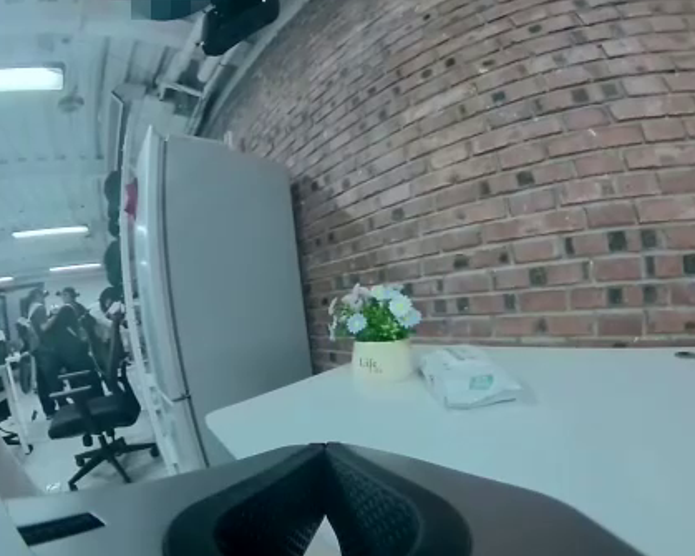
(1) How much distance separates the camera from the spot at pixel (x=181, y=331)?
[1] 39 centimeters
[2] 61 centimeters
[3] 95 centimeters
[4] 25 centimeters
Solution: 2
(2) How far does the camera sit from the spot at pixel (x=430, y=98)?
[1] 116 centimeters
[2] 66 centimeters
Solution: 2
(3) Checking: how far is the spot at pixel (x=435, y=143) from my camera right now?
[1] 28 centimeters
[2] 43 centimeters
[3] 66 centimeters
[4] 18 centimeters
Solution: 3
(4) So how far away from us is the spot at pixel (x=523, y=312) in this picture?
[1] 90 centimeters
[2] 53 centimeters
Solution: 2
